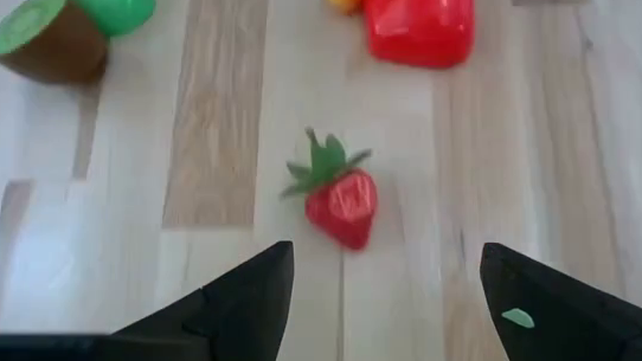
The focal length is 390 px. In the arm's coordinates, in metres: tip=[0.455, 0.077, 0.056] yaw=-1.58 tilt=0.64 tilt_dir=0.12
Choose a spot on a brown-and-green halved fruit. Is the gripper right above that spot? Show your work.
Brown-and-green halved fruit: at (50, 37)
Spot straight below the gripper: (388, 272)
Offset right in the picture ≈ -0.153 m
Offset up in the picture ≈ 0.104 m
Picture right, in the arm's axes = (cos(yaw), sin(yaw)) = (cos(-1.58), sin(-1.58)) = (-0.009, -1.000)
Picture up, in the arm's axes = (-sin(yaw), cos(yaw)) = (1.000, -0.009)
Move = offset right × picture right + offset up × picture up = -0.153 × (-0.009, -1.000) + 0.104 × (1.000, -0.009) = (0.105, 0.152) m
New position = tip + move = (0.455, 0.077) + (0.105, 0.152) = (0.560, 0.229) m
Distance to move = √(0.105² + 0.152²) = 0.185 m
Lined up (within 0.02 m)? 0.185 ≥ 0.02, so no
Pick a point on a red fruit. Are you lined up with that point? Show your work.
Red fruit: at (421, 21)
Spot straight below the gripper: (388, 272)
Offset right in the picture ≈ 0.017 m
Offset up in the picture ≈ 0.112 m
Picture right, in the arm's axes = (cos(yaw), sin(yaw)) = (cos(-1.58), sin(-1.58)) = (-0.009, -1.000)
Picture up, in the arm's axes = (-sin(yaw), cos(yaw)) = (1.000, -0.009)
Move = offset right × picture right + offset up × picture up = 0.017 × (-0.009, -1.000) + 0.112 × (1.000, -0.009) = (0.112, -0.018) m
New position = tip + move = (0.455, 0.077) + (0.112, -0.018) = (0.567, 0.059) m
Distance to move = √(0.112² + (-0.018)²) = 0.113 m
Lined up (within 0.02 m)? 0.113 ≥ 0.02, so no
